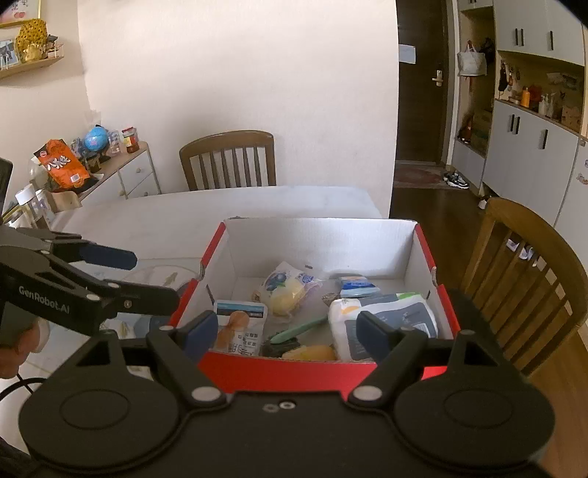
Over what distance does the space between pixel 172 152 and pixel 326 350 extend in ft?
4.47

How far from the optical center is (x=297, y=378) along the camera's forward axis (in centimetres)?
20.5

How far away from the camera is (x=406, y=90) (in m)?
2.29

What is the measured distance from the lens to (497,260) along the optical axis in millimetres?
636

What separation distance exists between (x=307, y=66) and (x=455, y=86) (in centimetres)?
213.0

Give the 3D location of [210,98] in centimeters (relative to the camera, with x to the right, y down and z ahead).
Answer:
(-37.0, -73.1, 111.9)

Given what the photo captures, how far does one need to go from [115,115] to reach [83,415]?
63.96 inches

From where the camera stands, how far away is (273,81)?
1070 mm

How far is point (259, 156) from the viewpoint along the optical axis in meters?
1.28

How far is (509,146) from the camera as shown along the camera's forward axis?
152.0 cm

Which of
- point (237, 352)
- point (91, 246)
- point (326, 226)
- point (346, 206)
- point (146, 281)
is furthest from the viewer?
point (346, 206)

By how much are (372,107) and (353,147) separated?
0.23 m

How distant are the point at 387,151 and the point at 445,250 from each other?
2.728ft

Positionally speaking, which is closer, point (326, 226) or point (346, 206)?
point (326, 226)

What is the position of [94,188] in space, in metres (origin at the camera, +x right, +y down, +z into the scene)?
(-0.779, -0.254, 0.881)

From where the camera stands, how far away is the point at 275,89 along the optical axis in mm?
1095

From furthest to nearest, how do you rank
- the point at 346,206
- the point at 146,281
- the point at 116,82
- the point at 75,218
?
the point at 116,82 → the point at 75,218 → the point at 346,206 → the point at 146,281

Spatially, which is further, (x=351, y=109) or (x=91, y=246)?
(x=351, y=109)

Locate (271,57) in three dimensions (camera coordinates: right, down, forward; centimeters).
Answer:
(-7.5, -87.0, 100.0)

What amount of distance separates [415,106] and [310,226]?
2.84 meters

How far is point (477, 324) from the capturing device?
0.65m

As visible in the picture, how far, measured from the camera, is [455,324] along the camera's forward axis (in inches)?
8.45
